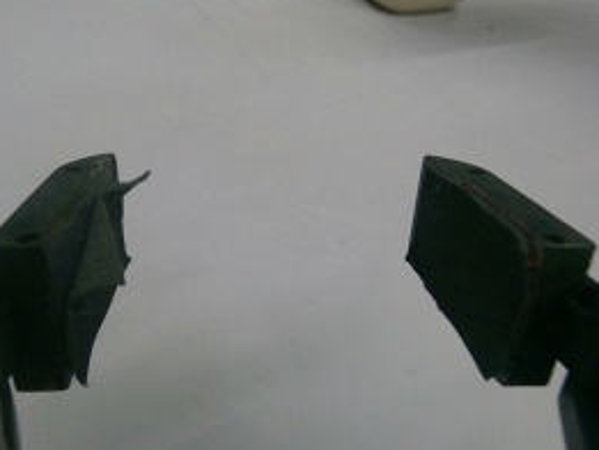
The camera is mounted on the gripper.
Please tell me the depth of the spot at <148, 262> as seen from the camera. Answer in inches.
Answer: 6.3 inches.
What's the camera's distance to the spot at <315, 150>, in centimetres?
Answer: 22.4 centimetres.
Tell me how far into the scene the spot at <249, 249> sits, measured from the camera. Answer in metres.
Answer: 0.176 metres.
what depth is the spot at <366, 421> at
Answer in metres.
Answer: 0.143 metres.
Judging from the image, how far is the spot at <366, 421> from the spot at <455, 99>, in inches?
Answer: 7.9 inches.
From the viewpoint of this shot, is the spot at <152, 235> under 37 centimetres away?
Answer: Yes.
